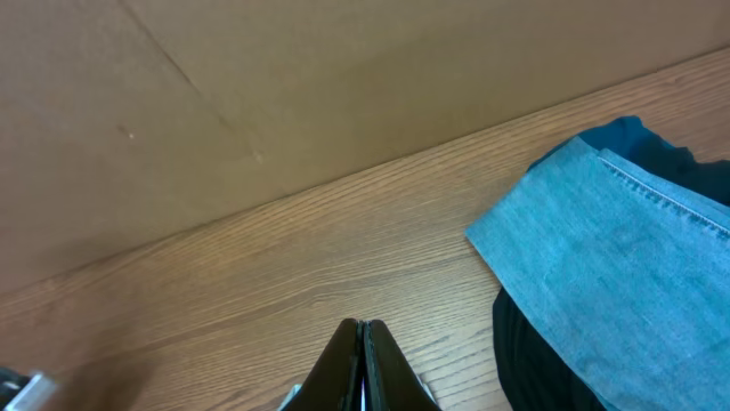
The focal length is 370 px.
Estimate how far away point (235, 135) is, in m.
0.451
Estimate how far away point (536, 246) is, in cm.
40.6
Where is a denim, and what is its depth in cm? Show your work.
Pixel: (601, 241)
Endpoints: (558, 354), (721, 205)
Size in pixels = √((721 - 558)² + (354 - 205)²) = 221 px
Actual size ≈ 21.1 cm
Distance from the camera = focal length × actual size / size in pixels = 370 × 21.1 / 221 = 35.3 cm
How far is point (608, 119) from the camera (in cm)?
48.8
